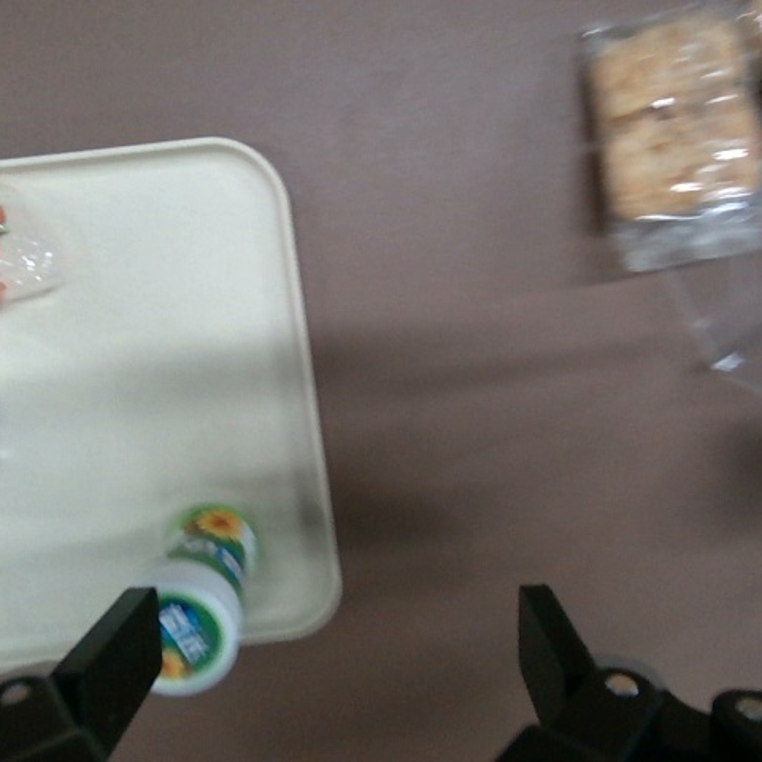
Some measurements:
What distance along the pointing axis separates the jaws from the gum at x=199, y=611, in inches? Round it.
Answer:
4 inches.
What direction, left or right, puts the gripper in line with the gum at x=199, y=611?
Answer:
My answer: left.
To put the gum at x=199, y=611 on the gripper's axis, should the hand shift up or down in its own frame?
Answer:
You'd move down.
